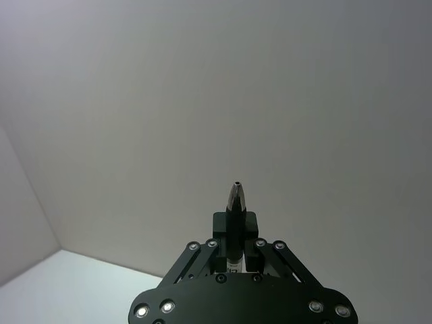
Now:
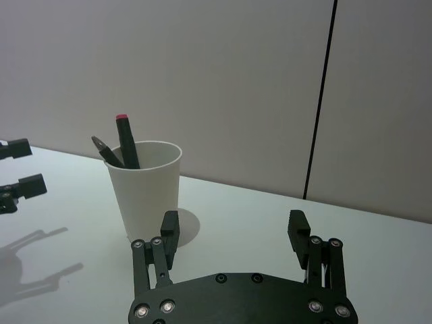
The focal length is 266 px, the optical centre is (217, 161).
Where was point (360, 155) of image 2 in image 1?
out of view
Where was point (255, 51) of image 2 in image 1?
[345, 170]
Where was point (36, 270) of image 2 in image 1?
out of view
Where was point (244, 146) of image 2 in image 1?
[355, 280]
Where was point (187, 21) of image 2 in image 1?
[249, 145]
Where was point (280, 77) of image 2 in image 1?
[392, 198]
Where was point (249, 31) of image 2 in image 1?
[331, 147]
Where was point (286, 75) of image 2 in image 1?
[401, 196]
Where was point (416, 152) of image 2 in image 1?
out of view
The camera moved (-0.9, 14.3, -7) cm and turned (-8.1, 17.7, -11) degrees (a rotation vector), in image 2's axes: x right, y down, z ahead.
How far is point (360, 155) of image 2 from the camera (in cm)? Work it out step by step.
Same point in image 1: out of view, so can't triangulate
Estimated depth ~ 38.4 cm
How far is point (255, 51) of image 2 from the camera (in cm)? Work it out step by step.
Same point in image 1: (345, 170)
Lens distortion: small
Corrected for the turn = (345, 170) rotated by (8.1, -17.7, 11) degrees = (255, 148)
Parallax in y = 148 - 51 = 97 px
Pixels from centre = 148 - 161 = -13 px
Depth = (focal length * move down - pixels from centre * move ahead) / parallax = (266 * 14.3 - (-13) * (-7)) / 97 = (3803.8 - 91) / 97 = 3712.8 / 97 = 38.3 cm
